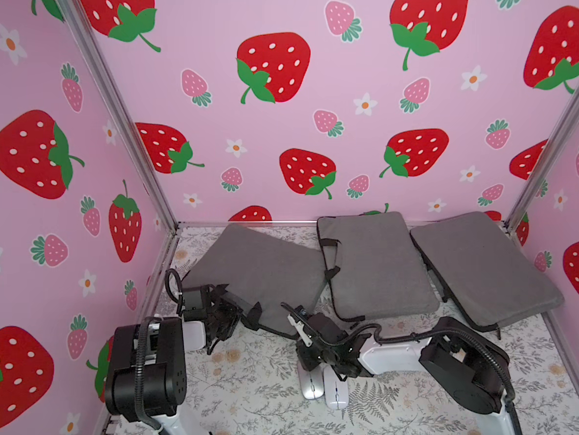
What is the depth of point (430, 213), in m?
1.245
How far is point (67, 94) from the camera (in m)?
0.772
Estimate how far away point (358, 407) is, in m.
0.854
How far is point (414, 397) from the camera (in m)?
0.868
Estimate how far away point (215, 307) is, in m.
0.897
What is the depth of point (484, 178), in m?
1.137
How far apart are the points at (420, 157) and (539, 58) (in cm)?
36.2
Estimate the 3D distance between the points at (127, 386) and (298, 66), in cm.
78.6
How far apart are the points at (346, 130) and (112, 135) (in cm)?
62.6
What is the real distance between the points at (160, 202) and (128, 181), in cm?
16.1
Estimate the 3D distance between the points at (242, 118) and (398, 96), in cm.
42.0
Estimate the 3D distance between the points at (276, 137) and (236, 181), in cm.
20.6
